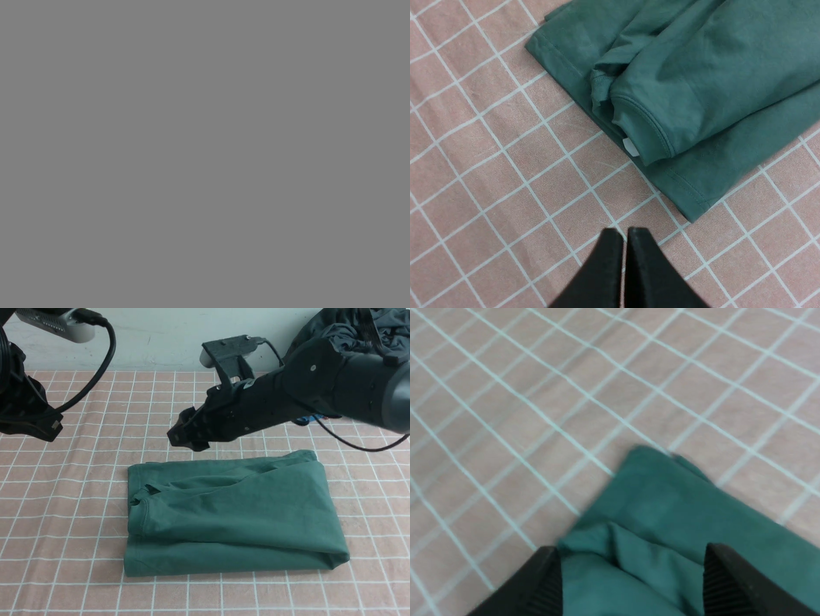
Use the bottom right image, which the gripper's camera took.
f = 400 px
Does the camera see the green fabric located at x=636, y=524 from a shorter distance than pixel x=569, y=318? (Y/N)
Y.
How far does pixel x=590, y=536 lie from the point of view of this shot?
264mm.
Next: pixel x=694, y=494 or pixel x=501, y=492, which is closer to the camera?
Pixel x=694, y=494.
Can you estimate how far the green fabric located at x=636, y=524 is from pixel x=590, y=536?
35mm.
